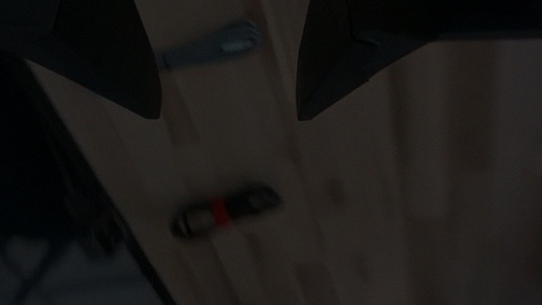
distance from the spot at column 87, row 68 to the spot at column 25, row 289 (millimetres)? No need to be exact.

1005 mm

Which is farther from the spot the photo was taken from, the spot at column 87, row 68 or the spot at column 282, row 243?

the spot at column 282, row 243

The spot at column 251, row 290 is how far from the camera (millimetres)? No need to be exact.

447 mm

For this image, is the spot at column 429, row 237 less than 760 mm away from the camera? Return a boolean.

true

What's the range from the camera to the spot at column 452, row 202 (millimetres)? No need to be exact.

360 mm

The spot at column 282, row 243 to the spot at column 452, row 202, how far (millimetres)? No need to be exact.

189 mm

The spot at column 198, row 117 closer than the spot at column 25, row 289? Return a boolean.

true

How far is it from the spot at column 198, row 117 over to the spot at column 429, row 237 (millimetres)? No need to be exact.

285 mm

